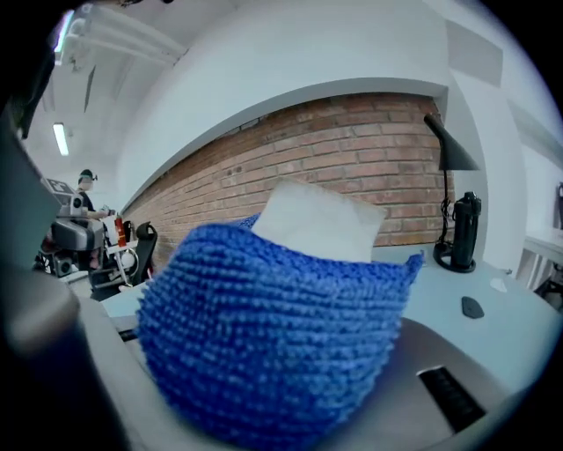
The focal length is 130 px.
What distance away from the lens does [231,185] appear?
2.372 ft

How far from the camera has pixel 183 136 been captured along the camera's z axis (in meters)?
0.659

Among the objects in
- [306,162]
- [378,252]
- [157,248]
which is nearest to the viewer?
[378,252]

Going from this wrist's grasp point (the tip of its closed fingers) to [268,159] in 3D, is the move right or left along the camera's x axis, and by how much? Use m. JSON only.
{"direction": "left", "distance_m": 0.052}

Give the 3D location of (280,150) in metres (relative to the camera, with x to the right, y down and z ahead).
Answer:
(-0.003, -0.351, 0.583)

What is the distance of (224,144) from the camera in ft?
2.291

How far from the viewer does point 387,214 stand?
456 mm

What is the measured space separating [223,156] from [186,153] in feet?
1.095

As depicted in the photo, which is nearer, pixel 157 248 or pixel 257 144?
pixel 257 144

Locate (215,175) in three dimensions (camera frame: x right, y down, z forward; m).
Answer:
(-0.405, -0.305, 0.760)

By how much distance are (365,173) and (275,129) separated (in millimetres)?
459

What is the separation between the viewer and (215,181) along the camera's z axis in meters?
0.766

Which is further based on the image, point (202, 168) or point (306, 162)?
point (202, 168)

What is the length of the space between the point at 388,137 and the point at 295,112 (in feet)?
1.403

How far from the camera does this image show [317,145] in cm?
51.9

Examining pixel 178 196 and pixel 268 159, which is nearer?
pixel 268 159

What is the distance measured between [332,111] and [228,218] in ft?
2.556

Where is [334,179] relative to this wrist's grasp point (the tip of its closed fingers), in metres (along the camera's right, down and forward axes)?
(0.231, -0.241, 0.412)

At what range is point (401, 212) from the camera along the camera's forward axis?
43.1 centimetres

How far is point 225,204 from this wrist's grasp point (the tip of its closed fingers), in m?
0.750

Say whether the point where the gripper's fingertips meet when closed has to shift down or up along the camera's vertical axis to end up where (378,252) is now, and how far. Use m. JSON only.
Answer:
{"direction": "down", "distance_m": 0.053}

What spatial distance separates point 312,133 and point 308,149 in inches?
3.02

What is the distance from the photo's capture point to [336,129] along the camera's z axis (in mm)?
474

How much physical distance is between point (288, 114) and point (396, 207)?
0.630 metres

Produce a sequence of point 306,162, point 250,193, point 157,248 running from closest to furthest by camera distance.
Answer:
point 306,162, point 250,193, point 157,248

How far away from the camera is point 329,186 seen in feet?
1.741

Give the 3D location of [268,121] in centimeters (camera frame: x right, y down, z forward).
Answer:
(-6.1, -52.0, 57.2)
